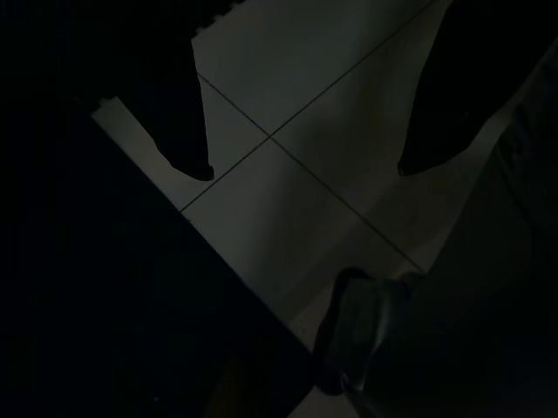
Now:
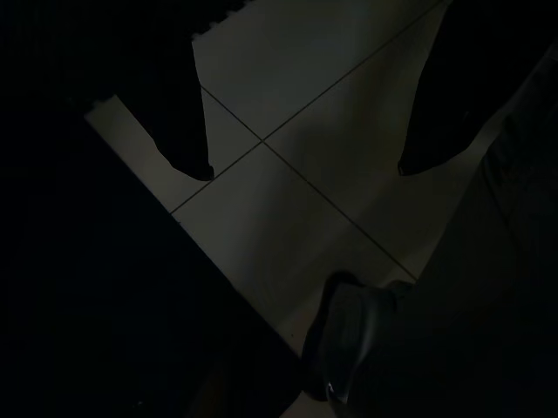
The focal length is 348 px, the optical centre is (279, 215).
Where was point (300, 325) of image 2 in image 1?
[311, 321]
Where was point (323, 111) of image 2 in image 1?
[330, 106]
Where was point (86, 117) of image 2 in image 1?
[92, 115]
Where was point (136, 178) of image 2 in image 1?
[144, 176]
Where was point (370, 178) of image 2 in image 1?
[379, 172]
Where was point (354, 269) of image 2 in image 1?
[364, 265]
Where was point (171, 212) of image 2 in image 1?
[180, 210]
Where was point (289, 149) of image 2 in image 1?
[296, 145]
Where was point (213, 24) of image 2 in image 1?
[217, 17]
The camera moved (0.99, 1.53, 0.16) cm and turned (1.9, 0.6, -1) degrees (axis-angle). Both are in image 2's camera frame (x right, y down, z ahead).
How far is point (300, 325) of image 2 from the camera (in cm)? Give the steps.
Same point in image 1: (311, 321)
Lens distortion: small
Corrected for the turn = (311, 321) rotated by (-1.9, -0.6, 1) degrees = (306, 334)
Disparity in y = 334 - 325 = 9 px, too small to triangulate
Depth by eye ≈ 56.1 cm
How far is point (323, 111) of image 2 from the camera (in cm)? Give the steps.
Same point in image 1: (330, 106)
Lens distortion: small
Corrected for the turn = (330, 106) rotated by (-1.9, -0.6, 1) degrees = (328, 120)
Disparity in y = 120 - 111 = 9 px, too small to triangulate
Depth by eye ≈ 71.9 cm
